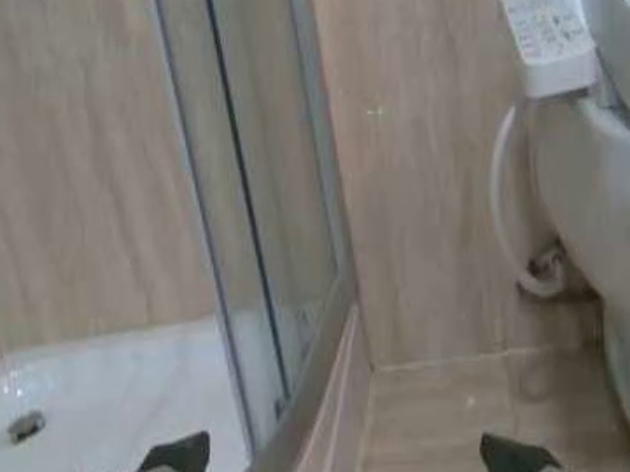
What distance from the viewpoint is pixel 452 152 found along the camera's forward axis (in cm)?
94.5

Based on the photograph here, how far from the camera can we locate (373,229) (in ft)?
3.324

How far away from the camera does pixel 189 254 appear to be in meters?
1.071

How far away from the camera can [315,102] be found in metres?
0.983

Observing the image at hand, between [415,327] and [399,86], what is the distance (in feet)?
1.069

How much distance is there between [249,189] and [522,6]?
351 mm

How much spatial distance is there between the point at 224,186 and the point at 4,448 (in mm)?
661

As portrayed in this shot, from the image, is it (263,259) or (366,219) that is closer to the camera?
(263,259)

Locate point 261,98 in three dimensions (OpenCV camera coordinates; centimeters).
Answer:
(-7.5, -14.7, 81.7)

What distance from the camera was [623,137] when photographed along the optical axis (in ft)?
1.344

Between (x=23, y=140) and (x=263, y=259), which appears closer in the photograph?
(x=263, y=259)

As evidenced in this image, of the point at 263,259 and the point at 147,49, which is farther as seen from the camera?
the point at 147,49

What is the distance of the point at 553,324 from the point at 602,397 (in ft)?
0.439

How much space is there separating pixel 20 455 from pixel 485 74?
0.927m

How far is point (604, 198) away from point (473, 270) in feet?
1.812

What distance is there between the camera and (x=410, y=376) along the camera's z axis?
102.8 centimetres

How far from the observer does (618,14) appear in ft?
1.380

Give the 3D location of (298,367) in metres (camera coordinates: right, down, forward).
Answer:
(-0.022, 0.139, 0.794)

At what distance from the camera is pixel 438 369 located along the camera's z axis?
102.6cm

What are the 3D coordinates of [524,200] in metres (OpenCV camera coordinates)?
(0.340, -0.043, 0.919)

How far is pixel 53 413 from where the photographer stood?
3.456 ft
